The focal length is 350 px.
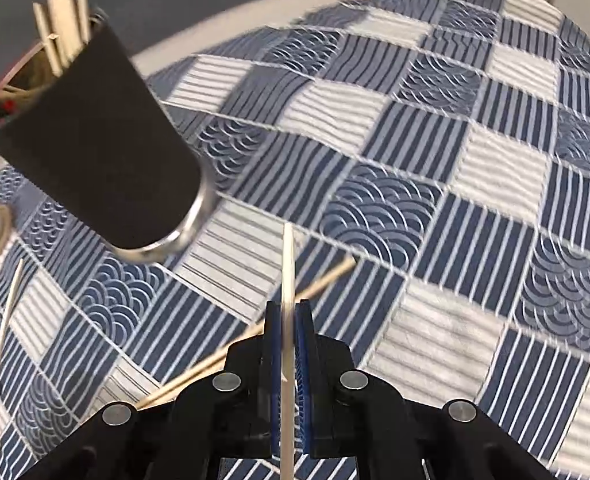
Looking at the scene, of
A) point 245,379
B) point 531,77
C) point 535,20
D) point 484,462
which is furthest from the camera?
point 535,20

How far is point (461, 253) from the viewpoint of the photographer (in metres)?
0.217

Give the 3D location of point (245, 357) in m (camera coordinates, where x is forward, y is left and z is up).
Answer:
(0.095, 0.014, -0.033)

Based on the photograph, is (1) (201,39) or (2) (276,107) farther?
(1) (201,39)

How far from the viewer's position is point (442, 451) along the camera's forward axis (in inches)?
2.57

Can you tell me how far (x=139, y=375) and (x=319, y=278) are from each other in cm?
14.7

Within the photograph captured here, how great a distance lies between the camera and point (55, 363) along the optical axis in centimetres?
24.2

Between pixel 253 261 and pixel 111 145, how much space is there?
0.405ft

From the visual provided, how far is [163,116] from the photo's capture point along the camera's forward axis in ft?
0.707

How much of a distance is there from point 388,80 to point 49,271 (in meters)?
0.375

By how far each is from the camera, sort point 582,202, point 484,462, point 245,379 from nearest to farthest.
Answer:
point 484,462 → point 245,379 → point 582,202

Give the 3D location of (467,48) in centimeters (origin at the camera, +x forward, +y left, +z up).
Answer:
(29.5, -18.2, 19.6)

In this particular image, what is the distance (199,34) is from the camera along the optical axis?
398mm

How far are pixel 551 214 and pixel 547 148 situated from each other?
6.5 centimetres

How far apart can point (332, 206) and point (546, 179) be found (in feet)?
0.574

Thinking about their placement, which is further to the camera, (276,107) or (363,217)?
(276,107)

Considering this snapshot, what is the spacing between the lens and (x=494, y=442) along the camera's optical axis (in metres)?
0.058

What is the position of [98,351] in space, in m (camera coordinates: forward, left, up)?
(0.240, 0.155, -0.091)

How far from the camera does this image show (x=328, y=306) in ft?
0.729

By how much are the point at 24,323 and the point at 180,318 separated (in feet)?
0.612

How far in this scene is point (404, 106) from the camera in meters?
0.278

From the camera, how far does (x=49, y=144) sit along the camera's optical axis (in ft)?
0.494

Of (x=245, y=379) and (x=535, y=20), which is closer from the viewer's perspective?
(x=245, y=379)
